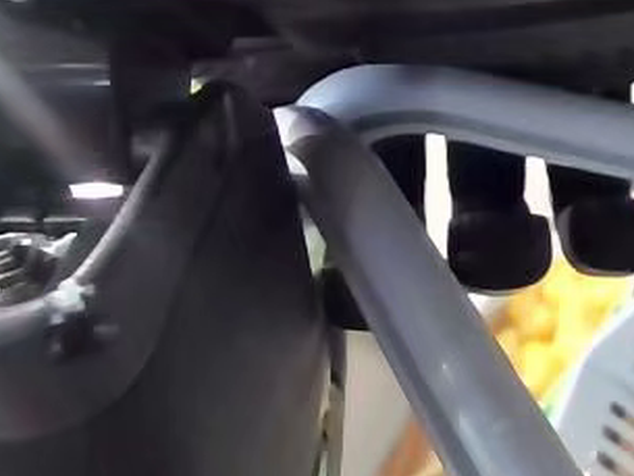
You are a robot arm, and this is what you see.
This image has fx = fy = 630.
<question>In this picture, how far from the camera is the handle at (443, 339)? In inches, please. A rough figure will do. Answer in a sentence.</question>
<answer>That's 3 inches.</answer>
<question>In this picture, how far from the camera is pixel (240, 325)? In inches, please. A rough figure will do. Answer in a sentence.</question>
<answer>That's 3 inches.</answer>
<question>In this picture, how far from the camera is pixel (543, 250)? In inches, please. A rough figure will do. Answer in a sentence.</question>
<answer>That's 5 inches.</answer>
<question>In this picture, how far from the camera is pixel (231, 346)? In inches, please. A rough figure will do. Answer in a sentence.</question>
<answer>That's 3 inches.</answer>
<question>In this picture, how far from the camera is pixel (327, 148)? In inches, please. A rough figure will do. Answer in a sentence.</question>
<answer>That's 3 inches.</answer>
<question>Taking depth into account, what's the distance between pixel (543, 250) and the handle at (443, 339)? In inches, please. A rough figure will do. Tell me briefly.</question>
<answer>About 2 inches, straight-line.</answer>
